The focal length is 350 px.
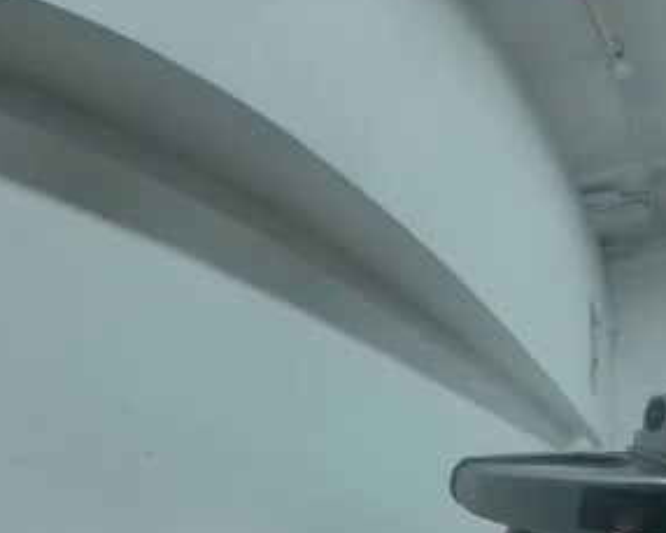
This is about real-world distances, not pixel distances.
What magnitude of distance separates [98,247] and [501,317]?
89.0cm

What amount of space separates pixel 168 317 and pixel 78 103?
35.5cm

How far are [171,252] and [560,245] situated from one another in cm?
163.9

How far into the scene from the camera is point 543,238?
1.357 metres

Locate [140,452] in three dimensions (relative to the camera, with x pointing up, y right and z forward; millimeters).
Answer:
(-240, -265, 387)

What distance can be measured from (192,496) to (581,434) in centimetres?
241.2

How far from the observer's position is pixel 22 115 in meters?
0.409

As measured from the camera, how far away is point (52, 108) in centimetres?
44.1

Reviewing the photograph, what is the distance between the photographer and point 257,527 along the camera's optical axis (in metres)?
0.460

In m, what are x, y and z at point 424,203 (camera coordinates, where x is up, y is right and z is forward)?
(0.127, 0.179, 0.721)

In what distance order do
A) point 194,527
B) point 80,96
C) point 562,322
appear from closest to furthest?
1. point 194,527
2. point 80,96
3. point 562,322

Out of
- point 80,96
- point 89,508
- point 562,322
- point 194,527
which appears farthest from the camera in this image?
point 562,322

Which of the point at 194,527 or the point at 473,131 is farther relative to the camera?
the point at 473,131

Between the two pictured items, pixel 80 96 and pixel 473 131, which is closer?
pixel 80 96

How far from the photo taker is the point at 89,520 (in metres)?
0.309

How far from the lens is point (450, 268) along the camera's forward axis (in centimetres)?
73.5

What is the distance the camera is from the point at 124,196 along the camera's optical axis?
0.484 meters

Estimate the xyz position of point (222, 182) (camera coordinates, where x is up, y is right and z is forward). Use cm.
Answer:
(14.8, -18.2, 60.2)

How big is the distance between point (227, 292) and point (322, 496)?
423 mm

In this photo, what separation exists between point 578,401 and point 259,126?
1.784 meters

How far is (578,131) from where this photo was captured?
2.088 m

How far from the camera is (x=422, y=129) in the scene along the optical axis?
80.9 centimetres

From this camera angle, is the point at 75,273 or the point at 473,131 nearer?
the point at 75,273
